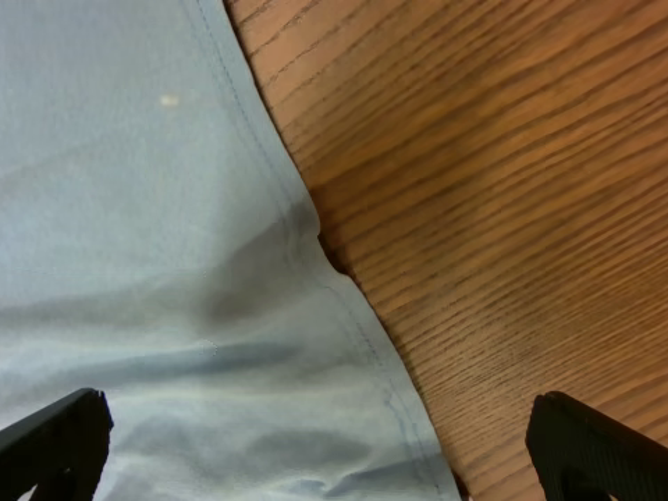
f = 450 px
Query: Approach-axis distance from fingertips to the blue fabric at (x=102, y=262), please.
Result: 111 mm.
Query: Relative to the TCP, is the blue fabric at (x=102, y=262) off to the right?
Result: Nope.
